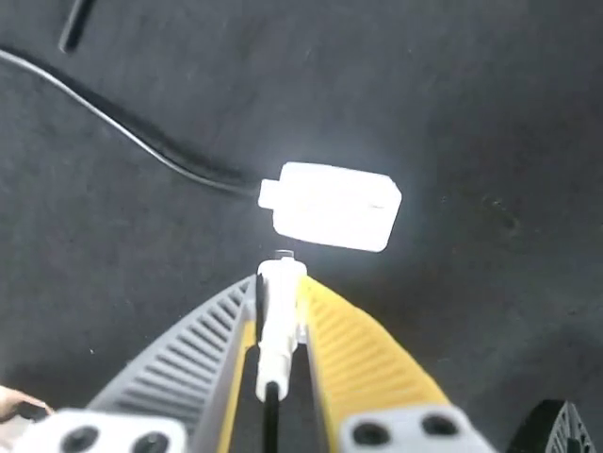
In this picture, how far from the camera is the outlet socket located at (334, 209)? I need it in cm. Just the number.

17.6

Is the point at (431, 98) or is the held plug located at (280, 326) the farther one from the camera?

point at (431, 98)

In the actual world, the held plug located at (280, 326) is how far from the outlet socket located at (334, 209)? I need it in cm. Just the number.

6.9

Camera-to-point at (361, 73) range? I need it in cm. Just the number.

17.0

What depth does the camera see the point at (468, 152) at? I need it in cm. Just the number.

18.5

